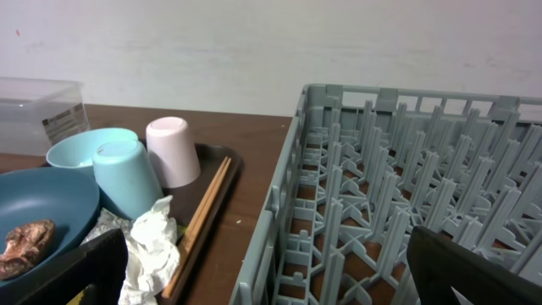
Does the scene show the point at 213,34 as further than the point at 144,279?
Yes

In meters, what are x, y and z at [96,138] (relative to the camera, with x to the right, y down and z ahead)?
(-0.276, -0.021, 0.440)

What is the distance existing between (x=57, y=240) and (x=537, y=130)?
61.8 centimetres

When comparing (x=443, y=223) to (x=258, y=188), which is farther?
(x=258, y=188)

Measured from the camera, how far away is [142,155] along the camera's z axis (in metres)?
0.32

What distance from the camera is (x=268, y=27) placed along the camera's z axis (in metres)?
0.54

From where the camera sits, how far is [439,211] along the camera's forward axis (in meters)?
0.28

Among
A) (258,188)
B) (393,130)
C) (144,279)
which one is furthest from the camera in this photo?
(393,130)

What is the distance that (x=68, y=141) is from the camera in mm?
411

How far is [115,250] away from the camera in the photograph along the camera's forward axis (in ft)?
0.29

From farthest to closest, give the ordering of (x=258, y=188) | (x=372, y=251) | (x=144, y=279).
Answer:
(x=258, y=188) > (x=372, y=251) > (x=144, y=279)

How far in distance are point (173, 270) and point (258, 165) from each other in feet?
0.73

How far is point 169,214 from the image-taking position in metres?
0.34

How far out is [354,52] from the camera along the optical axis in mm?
536

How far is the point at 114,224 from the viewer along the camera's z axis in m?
0.29

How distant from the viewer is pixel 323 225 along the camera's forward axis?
0.32 meters

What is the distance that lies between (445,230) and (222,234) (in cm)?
25.6

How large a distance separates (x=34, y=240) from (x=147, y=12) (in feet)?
1.53

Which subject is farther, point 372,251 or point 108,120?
point 108,120

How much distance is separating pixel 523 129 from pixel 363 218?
306mm

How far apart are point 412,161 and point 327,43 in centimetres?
28.8

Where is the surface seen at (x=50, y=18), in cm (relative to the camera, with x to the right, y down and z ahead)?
(-47.6, -29.1, 59.5)

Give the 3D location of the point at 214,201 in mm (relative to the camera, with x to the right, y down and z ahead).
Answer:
(-70, 65, 360)
